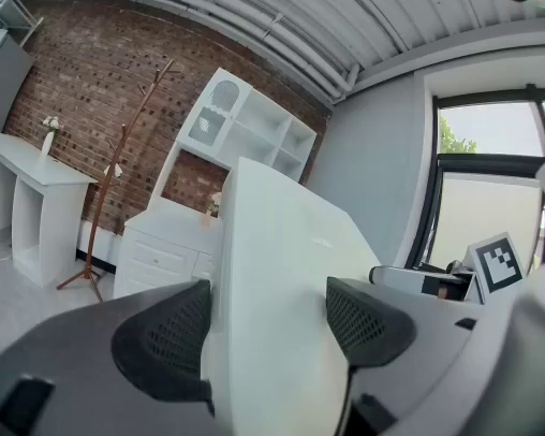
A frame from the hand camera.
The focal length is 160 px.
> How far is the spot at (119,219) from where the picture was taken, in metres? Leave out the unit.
1.07
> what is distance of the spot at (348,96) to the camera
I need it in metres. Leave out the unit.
1.55
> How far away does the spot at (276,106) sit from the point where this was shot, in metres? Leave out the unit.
1.15
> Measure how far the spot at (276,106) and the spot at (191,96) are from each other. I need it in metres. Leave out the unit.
0.76
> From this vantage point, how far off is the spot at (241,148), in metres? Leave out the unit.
1.32
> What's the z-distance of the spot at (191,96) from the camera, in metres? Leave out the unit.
1.09
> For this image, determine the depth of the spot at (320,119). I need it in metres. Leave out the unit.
1.68
